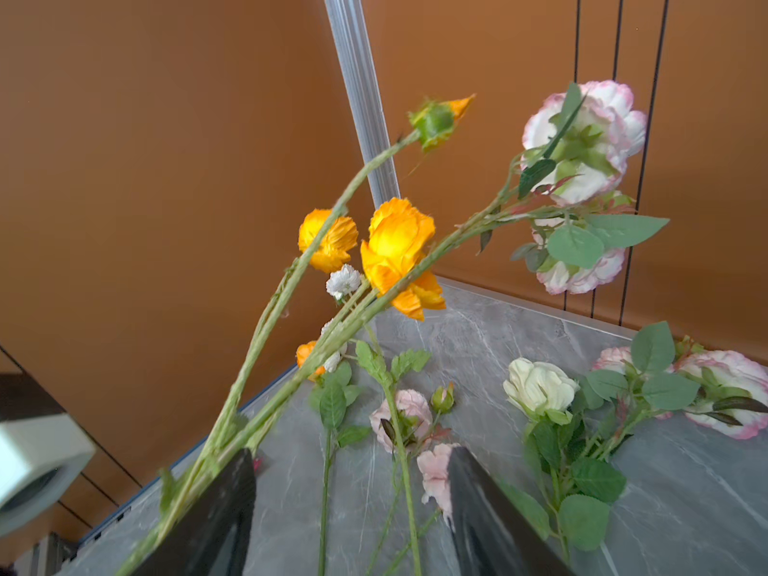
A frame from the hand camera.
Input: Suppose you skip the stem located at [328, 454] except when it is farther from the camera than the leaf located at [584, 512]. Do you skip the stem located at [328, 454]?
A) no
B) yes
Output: A)
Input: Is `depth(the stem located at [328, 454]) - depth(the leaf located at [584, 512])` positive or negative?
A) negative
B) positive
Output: B)
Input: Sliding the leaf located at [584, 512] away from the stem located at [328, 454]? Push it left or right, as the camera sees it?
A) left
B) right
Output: B)
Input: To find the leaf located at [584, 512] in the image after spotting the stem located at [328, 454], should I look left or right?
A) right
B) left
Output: A)
